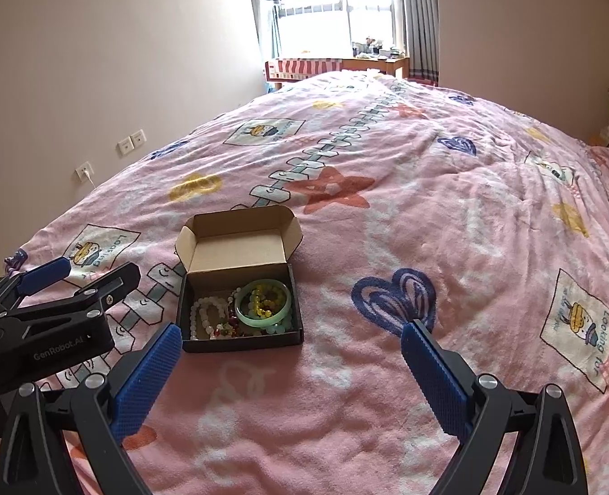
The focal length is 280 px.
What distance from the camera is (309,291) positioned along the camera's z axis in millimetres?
375

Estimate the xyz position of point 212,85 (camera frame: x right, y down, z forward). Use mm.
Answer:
(-635, -1144, 1632)

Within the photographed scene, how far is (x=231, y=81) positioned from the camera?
174.9 cm

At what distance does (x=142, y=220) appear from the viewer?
49.8 cm

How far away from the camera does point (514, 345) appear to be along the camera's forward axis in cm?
27.0

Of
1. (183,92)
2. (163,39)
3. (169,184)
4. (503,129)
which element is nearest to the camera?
(169,184)

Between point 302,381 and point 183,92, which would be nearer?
point 302,381

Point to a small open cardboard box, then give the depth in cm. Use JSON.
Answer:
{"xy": [187, 301], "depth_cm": 34.2}

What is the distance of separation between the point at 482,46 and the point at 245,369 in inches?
80.97

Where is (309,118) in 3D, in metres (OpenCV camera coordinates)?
(0.018, -0.398, 0.791)

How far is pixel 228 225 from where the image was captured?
447 millimetres

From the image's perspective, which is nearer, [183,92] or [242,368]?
[242,368]

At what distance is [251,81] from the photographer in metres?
1.92

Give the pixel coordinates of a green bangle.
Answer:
(264,301)

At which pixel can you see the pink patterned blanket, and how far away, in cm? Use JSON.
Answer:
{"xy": [466, 218], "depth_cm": 44.4}

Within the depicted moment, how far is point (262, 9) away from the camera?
6.835ft

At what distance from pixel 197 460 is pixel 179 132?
1.82 m

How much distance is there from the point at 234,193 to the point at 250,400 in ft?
1.28

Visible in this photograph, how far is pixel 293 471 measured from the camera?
0.693 ft

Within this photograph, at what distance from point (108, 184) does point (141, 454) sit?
683 mm
